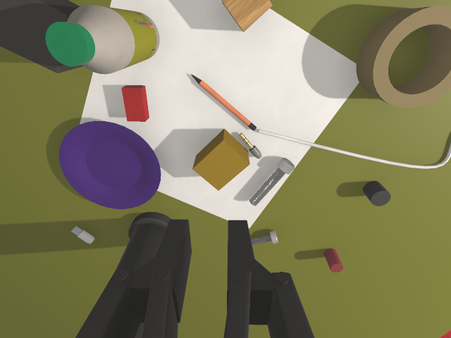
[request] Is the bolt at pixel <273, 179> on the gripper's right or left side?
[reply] right
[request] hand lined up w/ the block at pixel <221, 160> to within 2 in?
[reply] no
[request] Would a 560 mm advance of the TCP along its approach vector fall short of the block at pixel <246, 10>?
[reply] no
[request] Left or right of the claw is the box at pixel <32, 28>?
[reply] left
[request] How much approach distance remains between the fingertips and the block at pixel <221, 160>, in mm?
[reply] 229
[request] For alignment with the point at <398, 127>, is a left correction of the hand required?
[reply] no
